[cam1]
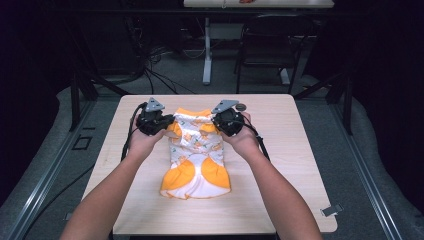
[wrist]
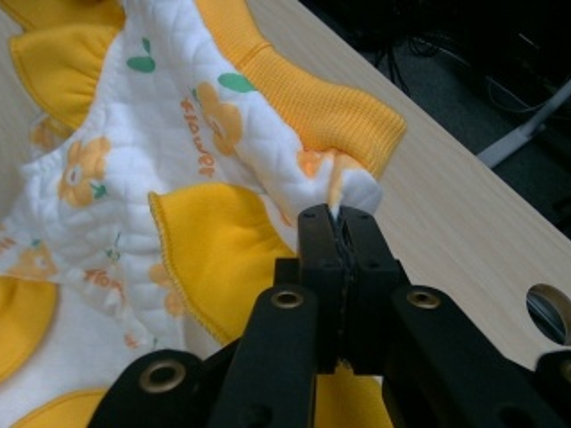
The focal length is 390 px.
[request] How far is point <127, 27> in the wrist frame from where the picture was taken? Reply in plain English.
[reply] From the lens, point <127, 27> in the wrist frame is about 15.1 cm away.
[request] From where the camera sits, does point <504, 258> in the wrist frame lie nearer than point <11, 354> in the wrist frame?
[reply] Nope.
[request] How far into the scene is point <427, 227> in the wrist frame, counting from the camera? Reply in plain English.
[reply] Point <427, 227> in the wrist frame appears at a camera distance of 31.4 cm.
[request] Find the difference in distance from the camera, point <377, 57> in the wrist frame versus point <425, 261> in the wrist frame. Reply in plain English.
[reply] Behind point <425, 261> in the wrist frame, at a greater camera distance, sits point <377, 57> in the wrist frame, by 122.3 cm.
